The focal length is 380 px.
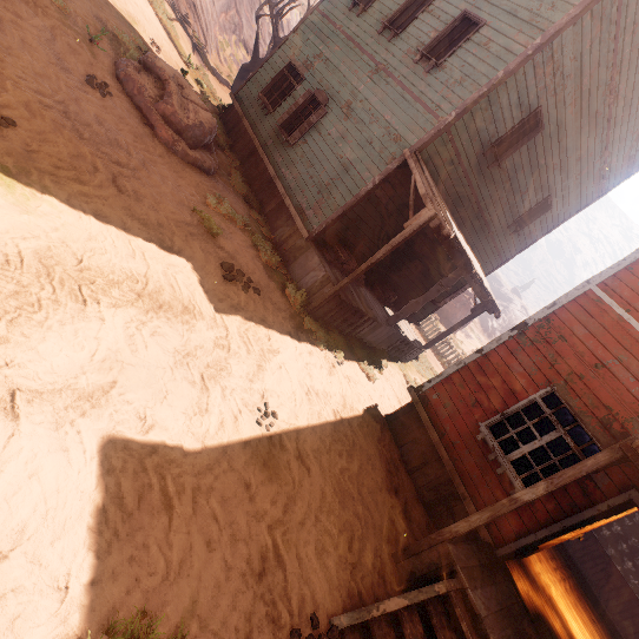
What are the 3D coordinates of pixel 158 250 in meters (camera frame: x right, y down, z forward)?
(-2.39, -1.04, 5.61)

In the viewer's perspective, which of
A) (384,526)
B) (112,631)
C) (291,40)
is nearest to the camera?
(112,631)

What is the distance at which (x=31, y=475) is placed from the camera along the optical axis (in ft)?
8.81

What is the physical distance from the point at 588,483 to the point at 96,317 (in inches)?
290

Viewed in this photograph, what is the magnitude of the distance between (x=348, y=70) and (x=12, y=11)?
764 centimetres

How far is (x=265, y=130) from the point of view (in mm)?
11871

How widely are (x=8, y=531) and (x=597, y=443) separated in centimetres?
748

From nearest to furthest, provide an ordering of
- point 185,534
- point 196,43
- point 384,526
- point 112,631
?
point 112,631, point 185,534, point 384,526, point 196,43

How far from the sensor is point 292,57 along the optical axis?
12191 mm

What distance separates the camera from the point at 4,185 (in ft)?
13.2

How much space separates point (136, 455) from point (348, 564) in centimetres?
297

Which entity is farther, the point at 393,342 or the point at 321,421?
the point at 393,342

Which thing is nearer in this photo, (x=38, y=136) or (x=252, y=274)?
(x=38, y=136)

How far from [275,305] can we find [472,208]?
703cm

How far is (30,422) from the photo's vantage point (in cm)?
285

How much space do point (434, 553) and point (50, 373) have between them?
5.13m

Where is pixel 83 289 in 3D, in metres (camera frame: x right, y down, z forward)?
(-2.48, -0.33, 3.99)

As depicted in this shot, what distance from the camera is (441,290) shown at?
33.9 feet

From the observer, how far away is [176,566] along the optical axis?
3085 millimetres

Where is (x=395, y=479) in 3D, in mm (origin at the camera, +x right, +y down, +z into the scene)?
(1448, 3006, 7277)

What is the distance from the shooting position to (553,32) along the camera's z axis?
7.34m

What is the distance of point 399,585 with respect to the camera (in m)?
5.37

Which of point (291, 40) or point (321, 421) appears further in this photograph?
point (291, 40)
